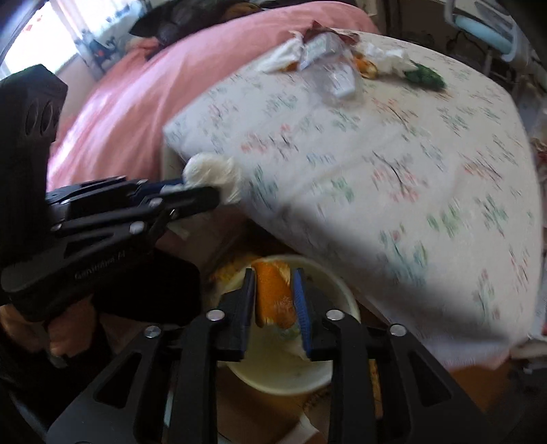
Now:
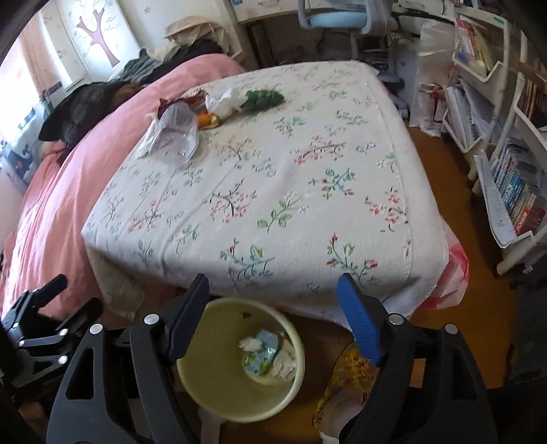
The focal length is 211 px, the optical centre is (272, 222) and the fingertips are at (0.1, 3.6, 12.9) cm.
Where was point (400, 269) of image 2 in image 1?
[507, 328]
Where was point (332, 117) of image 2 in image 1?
[490, 139]
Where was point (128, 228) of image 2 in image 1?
[242, 145]
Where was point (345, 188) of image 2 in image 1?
[499, 225]
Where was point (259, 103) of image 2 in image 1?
[424, 80]
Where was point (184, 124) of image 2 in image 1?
[332, 58]
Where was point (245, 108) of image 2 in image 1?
[408, 76]
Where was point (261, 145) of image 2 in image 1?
[429, 128]
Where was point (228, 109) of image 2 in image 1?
[389, 67]
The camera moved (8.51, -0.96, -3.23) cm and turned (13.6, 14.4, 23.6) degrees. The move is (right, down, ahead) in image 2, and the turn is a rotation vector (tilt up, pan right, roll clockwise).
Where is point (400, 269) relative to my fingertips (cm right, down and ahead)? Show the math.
Same point in image 1: (507, 328)
Lens distortion: too large to triangulate
Estimated depth ≈ 12.4 cm
Right of the camera ≈ 8.9 cm
Down from the camera ≈ 3.3 cm
Offset = (right, down, depth) - fingertips = (8.9, 3.3, 12.4) - (0.1, 3.6, 12.9) = (8.8, -0.3, -0.5) cm
Would the fingertips close on that exact spot? no
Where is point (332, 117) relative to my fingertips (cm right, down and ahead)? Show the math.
Same point in image 1: (490, 139)
Lens distortion: too large to triangulate
Estimated depth ≈ 24.1 cm
Right of the camera ≈ 7.7 cm
Down from the camera ≈ -13.5 cm
Offset = (right, down, depth) - fingertips = (7.7, -13.5, 24.1) - (0.1, 3.6, 12.9) = (7.6, -17.1, 11.2) cm
Would the fingertips close on that exact spot? no
